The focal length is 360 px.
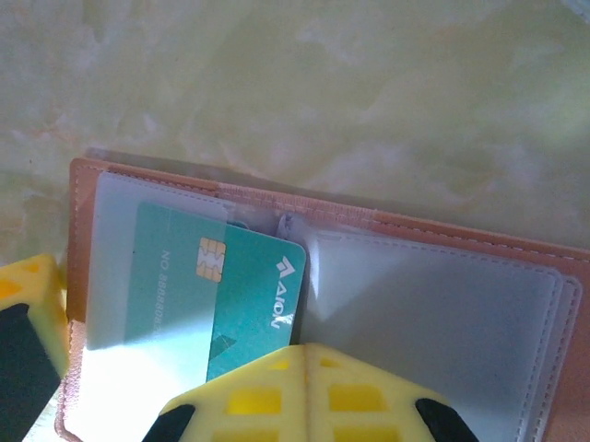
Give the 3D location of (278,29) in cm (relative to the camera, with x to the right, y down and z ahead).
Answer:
(-0.5, -5.2, 9.7)

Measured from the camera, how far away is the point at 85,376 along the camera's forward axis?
129 mm

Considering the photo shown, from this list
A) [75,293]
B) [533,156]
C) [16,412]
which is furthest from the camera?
[75,293]

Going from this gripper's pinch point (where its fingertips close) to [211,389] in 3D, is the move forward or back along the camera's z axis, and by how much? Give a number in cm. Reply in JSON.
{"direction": "back", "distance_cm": 2.4}

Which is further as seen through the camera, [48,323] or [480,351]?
[48,323]

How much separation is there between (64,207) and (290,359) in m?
0.104

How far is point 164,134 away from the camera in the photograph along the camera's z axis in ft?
0.370

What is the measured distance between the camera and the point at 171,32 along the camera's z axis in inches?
4.29

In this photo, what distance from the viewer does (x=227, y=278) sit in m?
0.103

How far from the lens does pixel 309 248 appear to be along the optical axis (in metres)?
0.097

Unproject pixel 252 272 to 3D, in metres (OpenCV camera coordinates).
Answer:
(-0.013, 0.014, 0.100)

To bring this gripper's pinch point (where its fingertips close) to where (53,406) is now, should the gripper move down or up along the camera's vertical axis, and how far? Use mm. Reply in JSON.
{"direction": "down", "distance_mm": 36}

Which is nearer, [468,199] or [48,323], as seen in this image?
[468,199]

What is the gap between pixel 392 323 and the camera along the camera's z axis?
0.091m

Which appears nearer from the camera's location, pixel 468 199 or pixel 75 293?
pixel 468 199

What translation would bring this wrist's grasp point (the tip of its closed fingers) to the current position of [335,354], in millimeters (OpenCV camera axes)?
(7, -5, -9)

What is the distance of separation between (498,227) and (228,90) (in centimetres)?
8.0

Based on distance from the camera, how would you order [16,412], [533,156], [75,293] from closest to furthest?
[533,156], [16,412], [75,293]

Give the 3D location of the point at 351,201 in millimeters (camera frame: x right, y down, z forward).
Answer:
(14, -5, 94)

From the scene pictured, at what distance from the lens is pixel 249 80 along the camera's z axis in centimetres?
10.1

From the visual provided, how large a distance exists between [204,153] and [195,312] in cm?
4.8

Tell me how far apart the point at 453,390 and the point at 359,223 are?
0.047 m

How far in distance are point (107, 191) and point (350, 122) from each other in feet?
0.270

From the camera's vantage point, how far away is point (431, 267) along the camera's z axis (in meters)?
0.086

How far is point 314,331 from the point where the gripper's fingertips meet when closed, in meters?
0.009

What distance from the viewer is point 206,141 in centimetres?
10.7

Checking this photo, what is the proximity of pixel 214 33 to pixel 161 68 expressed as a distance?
0.068 feet
